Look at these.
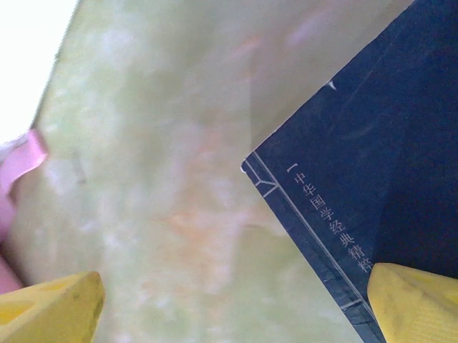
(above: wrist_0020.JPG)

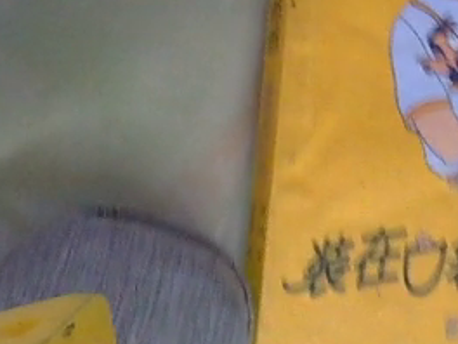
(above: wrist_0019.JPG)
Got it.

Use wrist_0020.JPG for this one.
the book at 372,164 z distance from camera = 9.4 cm
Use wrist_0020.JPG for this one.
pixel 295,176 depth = 10.7 cm
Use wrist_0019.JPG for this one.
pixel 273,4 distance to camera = 17.9 cm
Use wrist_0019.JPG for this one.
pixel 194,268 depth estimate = 16.0 cm
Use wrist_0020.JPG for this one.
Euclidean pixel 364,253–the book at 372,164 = 3.2 cm
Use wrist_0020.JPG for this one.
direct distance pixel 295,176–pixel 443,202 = 4.7 cm
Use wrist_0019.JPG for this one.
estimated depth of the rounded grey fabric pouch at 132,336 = 15.4 cm
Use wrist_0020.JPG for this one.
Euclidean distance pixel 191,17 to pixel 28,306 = 12.7 cm
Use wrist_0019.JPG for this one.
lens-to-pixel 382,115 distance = 18.2 cm
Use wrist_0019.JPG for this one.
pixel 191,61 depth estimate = 18.3 cm
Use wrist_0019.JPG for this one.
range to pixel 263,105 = 18.1 cm
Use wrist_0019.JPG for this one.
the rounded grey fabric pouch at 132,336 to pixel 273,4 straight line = 8.8 cm
